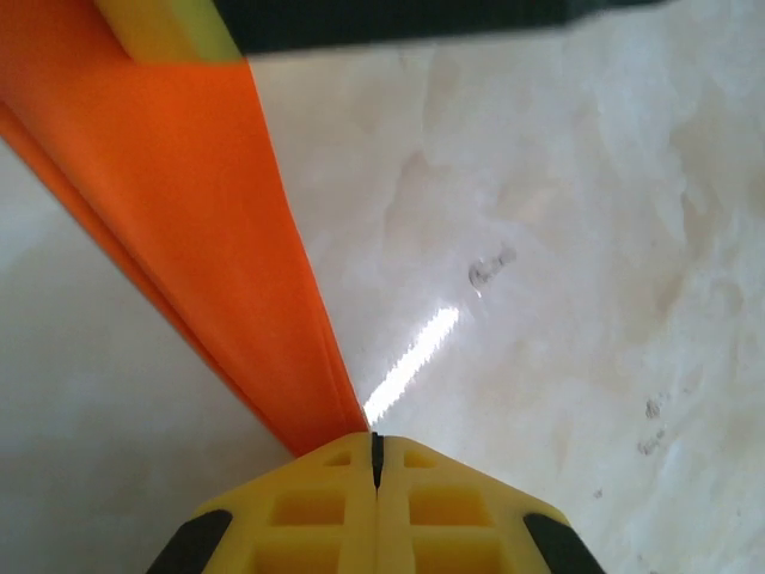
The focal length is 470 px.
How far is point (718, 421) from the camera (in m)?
0.147
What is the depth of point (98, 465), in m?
0.077
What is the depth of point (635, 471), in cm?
13.2
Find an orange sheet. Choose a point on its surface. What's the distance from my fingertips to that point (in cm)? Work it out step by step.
Where the fingertips would meet: pixel (378, 462), depth ≈ 9.4 cm
Orange sheet: pixel (155, 154), depth ≈ 7.7 cm
Forward = object depth - fingertip depth = 7.7 - 9.4 = -1.7 cm
Right of the fingertips ≈ -3.7 cm
Down from the fingertips ≈ -5.7 cm
Straight-line distance = √(forward² + right² + down²) = √((-1.7)² + (-3.7)² + (-5.7)²) = 7.0 cm
